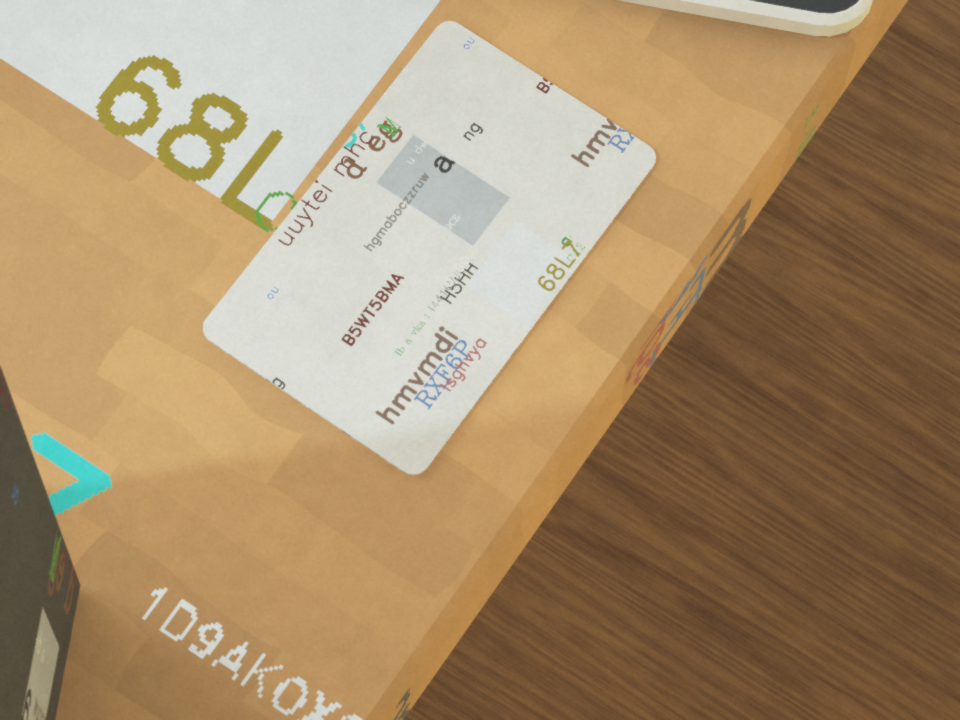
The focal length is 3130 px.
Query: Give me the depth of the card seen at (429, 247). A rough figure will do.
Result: approximately 63 cm
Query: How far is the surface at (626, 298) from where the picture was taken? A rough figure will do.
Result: approximately 63 cm
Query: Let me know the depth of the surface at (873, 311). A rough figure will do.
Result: approximately 136 cm
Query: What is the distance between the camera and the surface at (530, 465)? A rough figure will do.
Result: approximately 62 cm
